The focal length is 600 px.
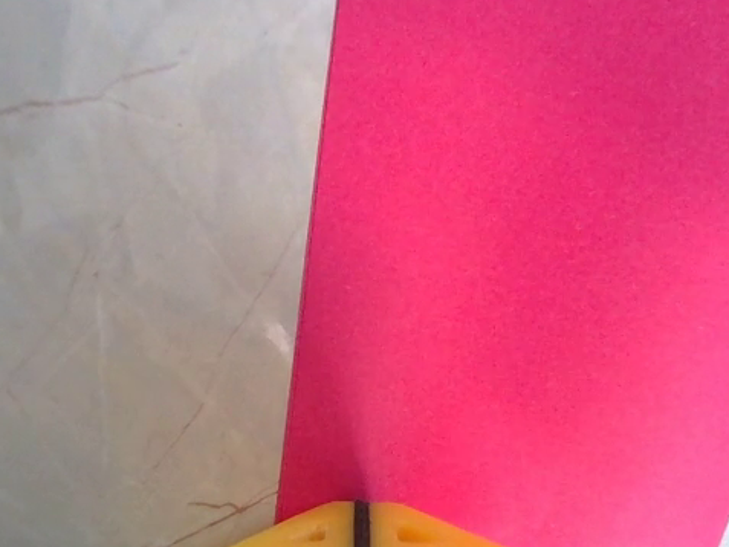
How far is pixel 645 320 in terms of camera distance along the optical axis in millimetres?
124

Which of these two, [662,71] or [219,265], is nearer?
[219,265]

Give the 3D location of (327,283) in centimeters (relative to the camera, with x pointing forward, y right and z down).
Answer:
(7.6, -0.5, 0.1)

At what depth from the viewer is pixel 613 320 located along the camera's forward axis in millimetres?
116

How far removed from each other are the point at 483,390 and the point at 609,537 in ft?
0.256

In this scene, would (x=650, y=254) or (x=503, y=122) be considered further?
(x=650, y=254)

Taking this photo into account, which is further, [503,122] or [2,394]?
[503,122]

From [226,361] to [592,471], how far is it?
0.094 m

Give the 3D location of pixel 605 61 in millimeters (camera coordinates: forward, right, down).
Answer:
(92, 36, -32)

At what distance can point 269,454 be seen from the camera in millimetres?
78

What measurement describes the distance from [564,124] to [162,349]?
6.5cm

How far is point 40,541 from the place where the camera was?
0.063 meters

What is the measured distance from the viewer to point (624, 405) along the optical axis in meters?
0.130

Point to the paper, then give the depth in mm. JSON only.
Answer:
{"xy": [550, 246], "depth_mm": 98}

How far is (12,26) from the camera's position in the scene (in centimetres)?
5.0

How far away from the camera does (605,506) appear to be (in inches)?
5.48

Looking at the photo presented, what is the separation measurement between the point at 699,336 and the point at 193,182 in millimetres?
130

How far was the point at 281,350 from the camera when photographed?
75 millimetres
